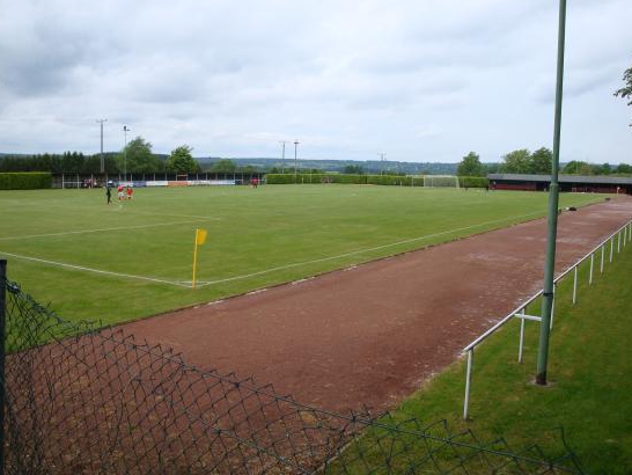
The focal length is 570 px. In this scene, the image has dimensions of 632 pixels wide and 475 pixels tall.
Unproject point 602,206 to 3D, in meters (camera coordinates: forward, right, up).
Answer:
(59.37, 29.94, 3.20)

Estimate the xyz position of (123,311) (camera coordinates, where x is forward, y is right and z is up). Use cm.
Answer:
(1335, -452, -172)

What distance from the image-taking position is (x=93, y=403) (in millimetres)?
8071

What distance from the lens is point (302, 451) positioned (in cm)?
698

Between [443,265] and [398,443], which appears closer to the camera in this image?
[398,443]

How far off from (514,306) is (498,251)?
9672 millimetres

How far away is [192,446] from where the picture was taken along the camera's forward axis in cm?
701

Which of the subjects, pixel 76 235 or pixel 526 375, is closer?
pixel 526 375

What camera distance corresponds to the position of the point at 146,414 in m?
7.74

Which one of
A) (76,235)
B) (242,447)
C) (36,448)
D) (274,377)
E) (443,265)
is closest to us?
(36,448)

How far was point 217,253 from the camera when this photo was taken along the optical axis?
2212 centimetres

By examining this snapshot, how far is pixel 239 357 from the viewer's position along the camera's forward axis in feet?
33.6

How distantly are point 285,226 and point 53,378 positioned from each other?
23.1 meters

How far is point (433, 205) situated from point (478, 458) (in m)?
45.6

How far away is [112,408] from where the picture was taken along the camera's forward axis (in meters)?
8.02

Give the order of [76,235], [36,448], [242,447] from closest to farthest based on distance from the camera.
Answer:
[36,448]
[242,447]
[76,235]

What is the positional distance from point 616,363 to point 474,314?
3.95m

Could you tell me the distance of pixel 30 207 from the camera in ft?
139

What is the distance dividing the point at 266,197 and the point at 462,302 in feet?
149

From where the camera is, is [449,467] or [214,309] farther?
[214,309]

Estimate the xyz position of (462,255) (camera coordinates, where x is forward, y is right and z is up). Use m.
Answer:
(22.65, 5.83, -0.72)

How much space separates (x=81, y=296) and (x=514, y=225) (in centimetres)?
2793

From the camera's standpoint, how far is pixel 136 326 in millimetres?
12148
